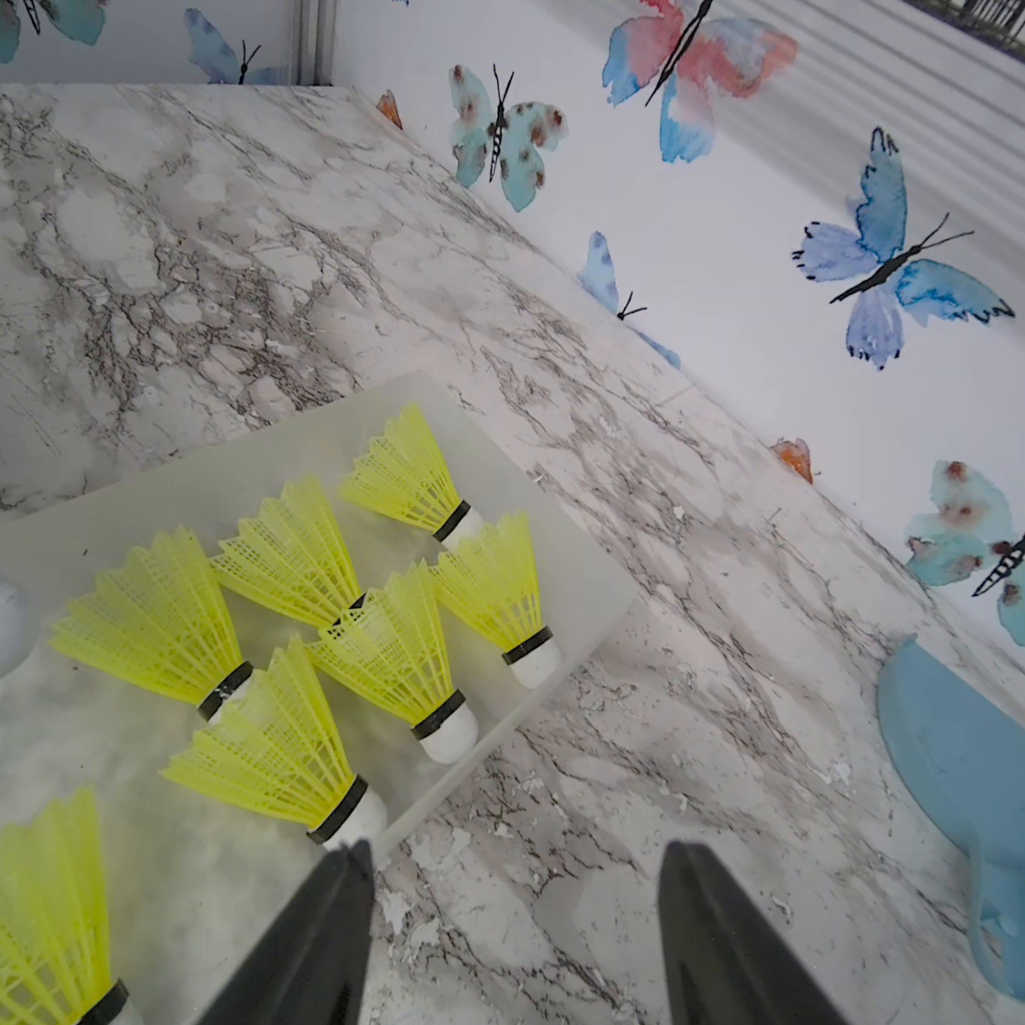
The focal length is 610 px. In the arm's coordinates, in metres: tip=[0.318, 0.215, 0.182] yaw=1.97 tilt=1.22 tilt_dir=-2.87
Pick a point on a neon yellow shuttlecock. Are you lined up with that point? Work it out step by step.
Neon yellow shuttlecock: at (269, 763)
Going straight down, the gripper lands at: (354, 1018)
Error right in the picture ≈ -0.045 m
Error up in the picture ≈ 0.058 m
Picture right, in the arm's axes = (cos(yaw), sin(yaw)) = (cos(1.97), sin(1.97)) = (-0.389, 0.921)
Picture up, in the arm's axes = (-sin(yaw), cos(yaw)) = (-0.921, -0.389)
Move = error right × picture right + error up × picture up = -0.045 × (-0.389, 0.921) + 0.058 × (-0.921, -0.389) = (-0.036, -0.064) m
Target = tip + move = (0.318, 0.215) + (-0.036, -0.064) = (0.282, 0.151) m
Length of the move = √((-0.036)² + (-0.064)²) = 0.073 m
Lined up (within 0.02 m)? 0.073 ≥ 0.02, so no
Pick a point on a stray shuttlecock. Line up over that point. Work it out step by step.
Stray shuttlecock: at (487, 574)
Going straight down, the gripper lands at: (354, 1018)
Error right in the picture ≈ 0.029 m
Error up in the picture ≈ 0.153 m
Picture right, in the arm's axes = (cos(yaw), sin(yaw)) = (cos(1.97), sin(1.97)) = (-0.389, 0.921)
Picture up, in the arm's axes = (-sin(yaw), cos(yaw)) = (-0.921, -0.389)
Move = error right × picture right + error up × picture up = 0.029 × (-0.389, 0.921) + 0.153 × (-0.921, -0.389) = (-0.152, -0.033) m
Target = tip + move = (0.318, 0.215) + (-0.152, -0.033) = (0.166, 0.182) m
Length of the move = √((-0.152)² + (-0.033)²) = 0.156 m
Lined up before moving (within 0.02 m)? 0.156 ≥ 0.02, so no
